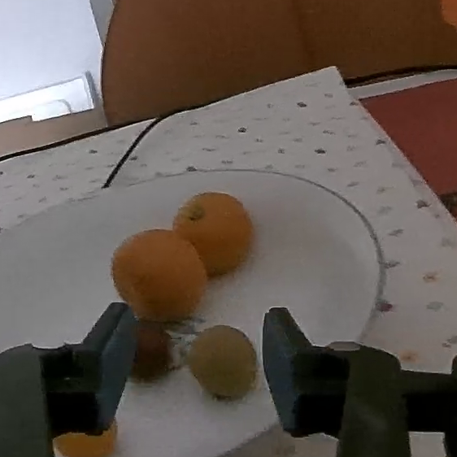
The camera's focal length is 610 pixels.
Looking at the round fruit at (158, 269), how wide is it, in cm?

about 3.8 cm

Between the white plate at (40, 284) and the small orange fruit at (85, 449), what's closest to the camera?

the small orange fruit

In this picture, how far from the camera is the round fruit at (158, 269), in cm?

about 24.9 cm

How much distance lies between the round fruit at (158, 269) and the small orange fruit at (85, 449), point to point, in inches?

about 3.3 in

